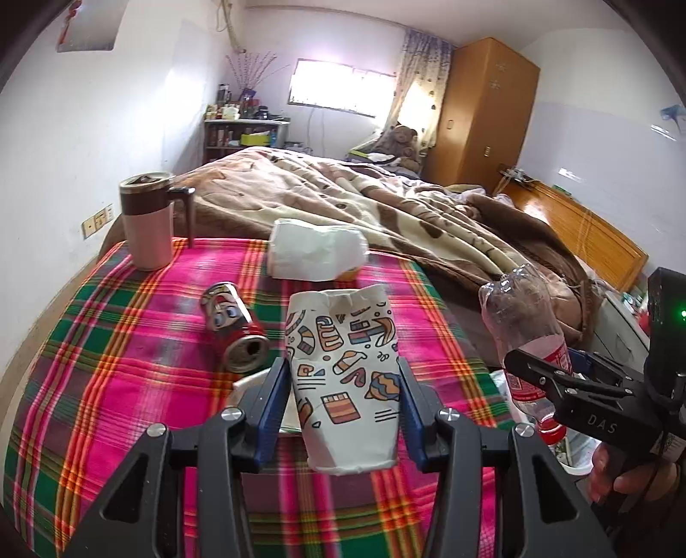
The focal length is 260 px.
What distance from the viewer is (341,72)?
189.7cm

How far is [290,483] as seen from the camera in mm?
167

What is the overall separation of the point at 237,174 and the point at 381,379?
974 millimetres

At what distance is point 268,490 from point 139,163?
1778 millimetres

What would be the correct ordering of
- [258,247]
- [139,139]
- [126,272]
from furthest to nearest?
[139,139]
[258,247]
[126,272]

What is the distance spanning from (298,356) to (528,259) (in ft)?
3.850

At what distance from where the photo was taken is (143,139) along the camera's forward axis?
3.454 ft

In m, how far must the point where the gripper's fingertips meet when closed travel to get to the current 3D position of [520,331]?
0.137

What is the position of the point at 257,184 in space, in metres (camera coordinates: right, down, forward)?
(-0.284, -0.391, 0.834)

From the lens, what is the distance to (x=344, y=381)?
0.101m

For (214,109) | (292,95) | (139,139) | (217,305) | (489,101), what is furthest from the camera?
(292,95)

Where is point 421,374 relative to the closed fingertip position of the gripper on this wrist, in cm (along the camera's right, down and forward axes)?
(9.4, 5.4, 15.2)

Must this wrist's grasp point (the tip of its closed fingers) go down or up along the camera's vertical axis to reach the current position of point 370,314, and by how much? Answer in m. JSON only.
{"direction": "up", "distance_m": 0.027}

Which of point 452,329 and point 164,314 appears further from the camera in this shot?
point 452,329

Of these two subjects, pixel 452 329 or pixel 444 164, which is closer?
pixel 452 329

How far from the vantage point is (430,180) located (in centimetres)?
230.6

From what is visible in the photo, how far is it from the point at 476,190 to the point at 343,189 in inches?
48.16

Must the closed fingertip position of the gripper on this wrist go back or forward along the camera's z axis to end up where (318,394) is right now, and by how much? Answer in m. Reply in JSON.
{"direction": "back", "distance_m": 0.033}

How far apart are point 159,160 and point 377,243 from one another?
5.514ft

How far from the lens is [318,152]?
2382 millimetres

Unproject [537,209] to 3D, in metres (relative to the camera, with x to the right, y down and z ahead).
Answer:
(1.395, -0.613, 1.398)

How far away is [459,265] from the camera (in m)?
0.681

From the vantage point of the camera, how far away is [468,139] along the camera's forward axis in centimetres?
161.2

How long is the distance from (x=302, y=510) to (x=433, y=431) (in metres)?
0.156

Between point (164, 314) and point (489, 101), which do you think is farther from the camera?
point (489, 101)

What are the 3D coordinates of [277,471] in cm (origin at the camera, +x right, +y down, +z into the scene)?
(-4.9, 13.9, 17.2)

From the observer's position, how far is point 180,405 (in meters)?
0.193
